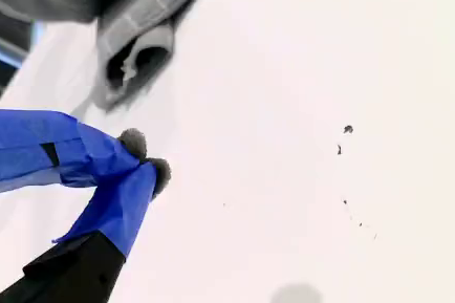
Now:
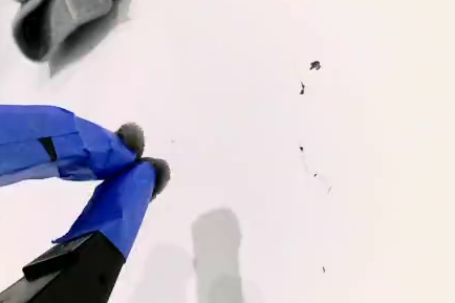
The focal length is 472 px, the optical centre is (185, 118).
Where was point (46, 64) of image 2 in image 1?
hidden
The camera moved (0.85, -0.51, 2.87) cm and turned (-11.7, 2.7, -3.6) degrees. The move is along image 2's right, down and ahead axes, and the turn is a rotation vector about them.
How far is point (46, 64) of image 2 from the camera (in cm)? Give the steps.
In image 1: hidden, so can't triangulate
Depth ≈ 32.6 cm
